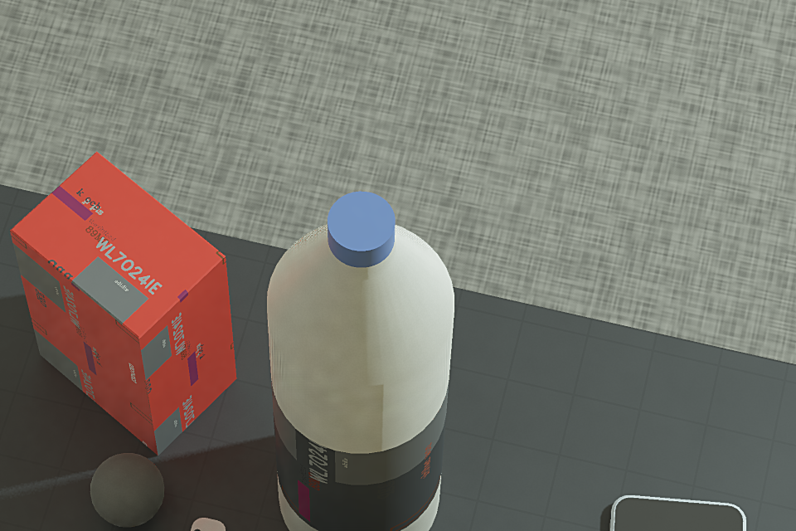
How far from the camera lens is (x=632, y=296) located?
253.6 centimetres

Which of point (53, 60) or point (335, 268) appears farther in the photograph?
point (53, 60)

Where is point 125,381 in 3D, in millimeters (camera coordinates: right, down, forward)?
(-144, 61, 1374)

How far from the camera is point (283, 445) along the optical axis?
1.317m

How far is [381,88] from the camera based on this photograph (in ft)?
8.663

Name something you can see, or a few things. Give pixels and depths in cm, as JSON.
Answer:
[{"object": "box", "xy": [127, 301], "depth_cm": 131.2}, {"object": "bottle", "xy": [360, 372], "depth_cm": 119.5}]

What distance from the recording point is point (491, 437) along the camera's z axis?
4.731 ft

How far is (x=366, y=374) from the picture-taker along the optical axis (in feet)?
3.922

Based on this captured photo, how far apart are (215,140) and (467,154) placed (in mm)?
253

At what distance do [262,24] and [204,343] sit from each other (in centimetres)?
132.6

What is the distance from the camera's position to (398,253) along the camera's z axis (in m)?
1.174

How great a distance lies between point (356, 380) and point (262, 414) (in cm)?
25.7

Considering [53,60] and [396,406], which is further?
[53,60]

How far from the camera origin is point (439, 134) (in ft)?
8.583

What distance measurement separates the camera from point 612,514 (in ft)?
4.640

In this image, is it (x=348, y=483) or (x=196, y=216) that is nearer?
(x=348, y=483)

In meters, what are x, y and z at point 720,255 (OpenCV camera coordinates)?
(0.317, -0.009, 2.558)

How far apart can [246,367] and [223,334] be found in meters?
0.068
